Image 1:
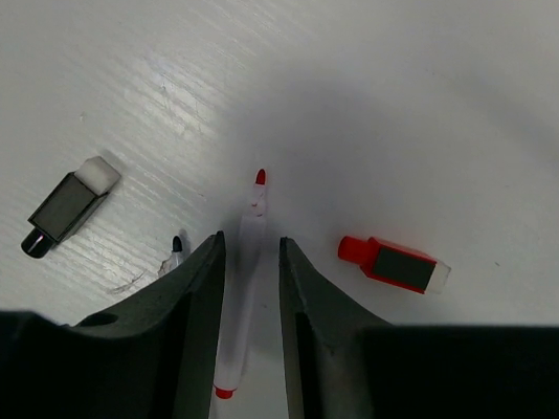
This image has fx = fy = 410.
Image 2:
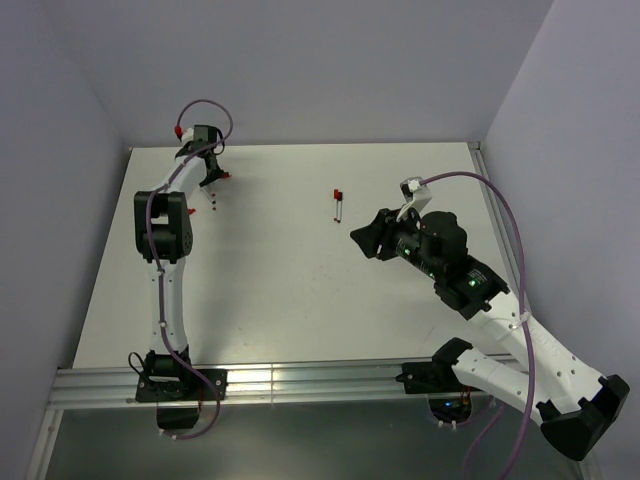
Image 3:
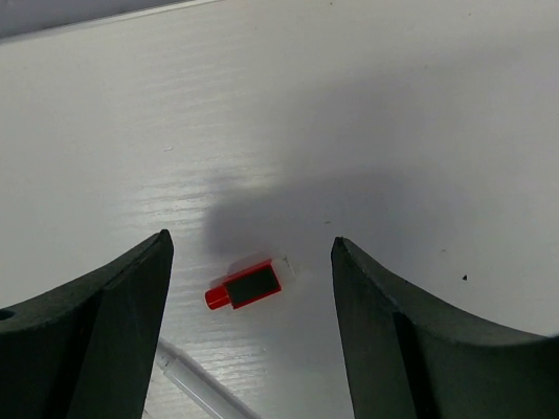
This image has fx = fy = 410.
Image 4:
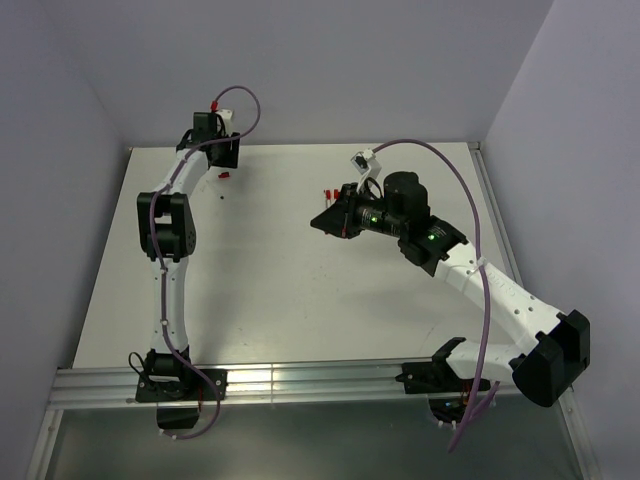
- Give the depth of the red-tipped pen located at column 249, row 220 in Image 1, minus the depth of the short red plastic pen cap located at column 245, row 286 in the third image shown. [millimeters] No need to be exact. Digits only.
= -27
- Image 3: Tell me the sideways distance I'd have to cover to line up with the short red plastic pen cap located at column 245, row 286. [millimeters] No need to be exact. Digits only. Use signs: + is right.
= -4
